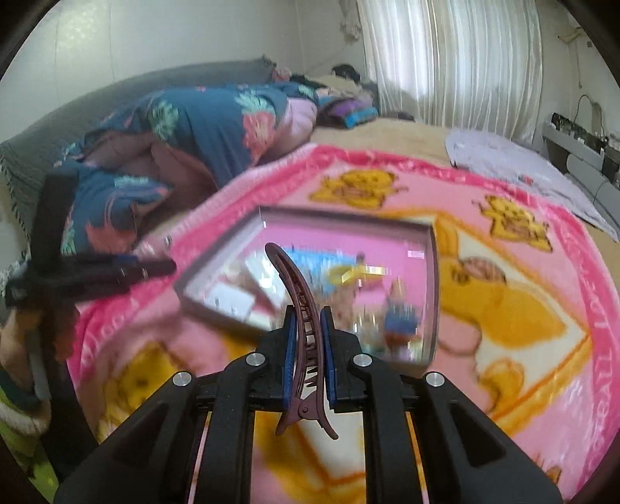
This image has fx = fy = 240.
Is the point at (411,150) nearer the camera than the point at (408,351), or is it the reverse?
the point at (408,351)
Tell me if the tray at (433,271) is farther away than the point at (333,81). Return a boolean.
false
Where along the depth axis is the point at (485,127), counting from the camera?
172.6 cm
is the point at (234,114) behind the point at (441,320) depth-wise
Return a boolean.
true
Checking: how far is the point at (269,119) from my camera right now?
57.3 cm
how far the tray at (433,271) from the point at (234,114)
55.8 cm
